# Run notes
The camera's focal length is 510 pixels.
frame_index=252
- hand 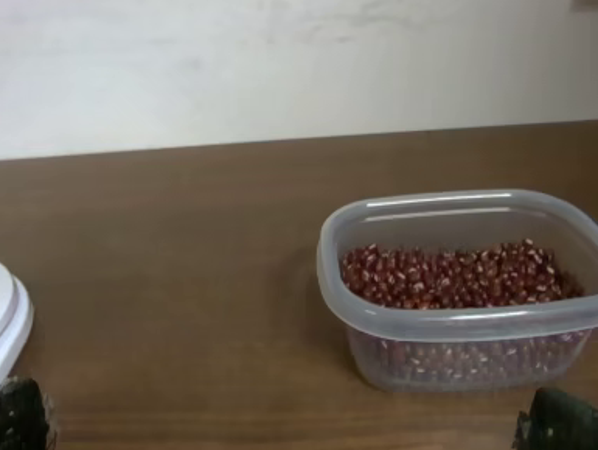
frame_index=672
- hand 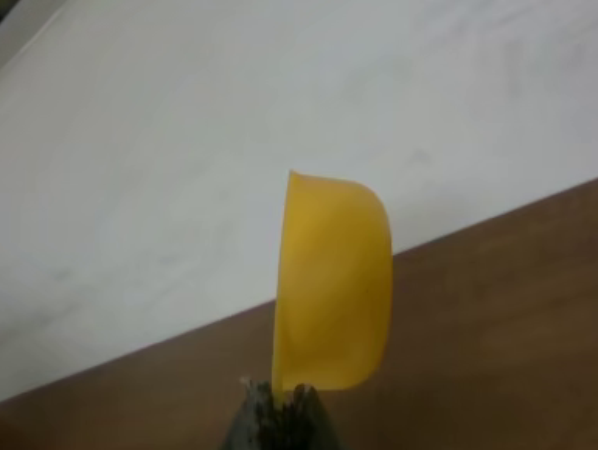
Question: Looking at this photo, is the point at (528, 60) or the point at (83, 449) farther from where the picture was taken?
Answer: point at (83, 449)

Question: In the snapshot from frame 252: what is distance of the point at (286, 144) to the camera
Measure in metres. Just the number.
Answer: 0.600

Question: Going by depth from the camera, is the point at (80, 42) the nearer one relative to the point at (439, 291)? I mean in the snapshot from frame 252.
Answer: no

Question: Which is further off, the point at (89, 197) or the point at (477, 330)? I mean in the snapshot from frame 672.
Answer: point at (89, 197)

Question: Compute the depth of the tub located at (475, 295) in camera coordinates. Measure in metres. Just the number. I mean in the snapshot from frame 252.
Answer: 0.297

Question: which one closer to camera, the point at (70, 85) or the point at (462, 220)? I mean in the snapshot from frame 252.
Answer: point at (462, 220)

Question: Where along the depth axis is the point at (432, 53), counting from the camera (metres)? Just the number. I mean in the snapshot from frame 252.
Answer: 0.567

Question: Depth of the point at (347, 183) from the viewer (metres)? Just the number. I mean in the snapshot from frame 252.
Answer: 0.512

